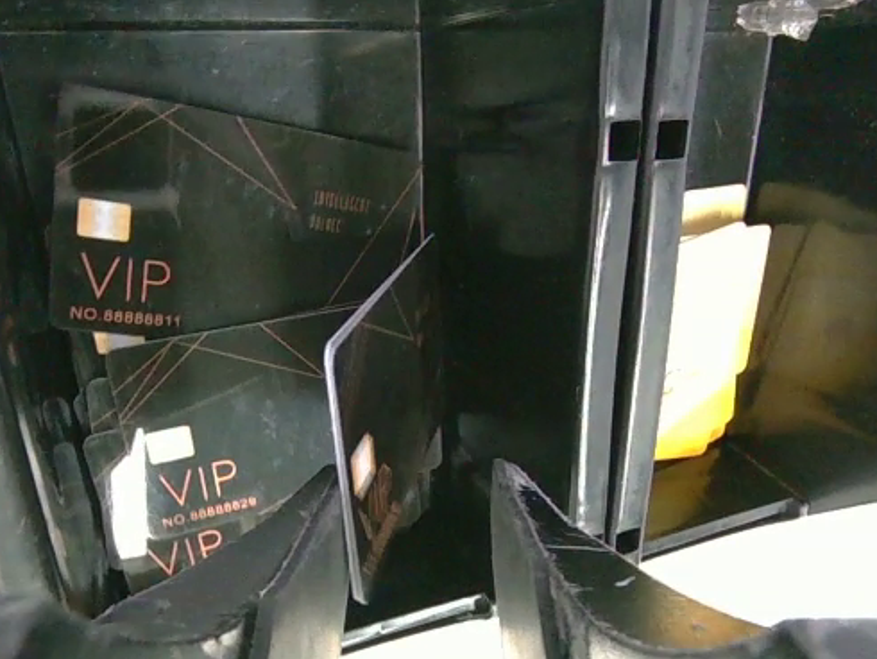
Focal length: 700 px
Query: Which direction, right or left, gets the dark credit card @ (201, 219) over to the thin shiny grey credit card @ (383, 355)?
Result: right
Query: With the dark credit card @ (201, 219) as the fixed target, is the thin shiny grey credit card @ (383, 355) moved down or up in the image?
Result: up
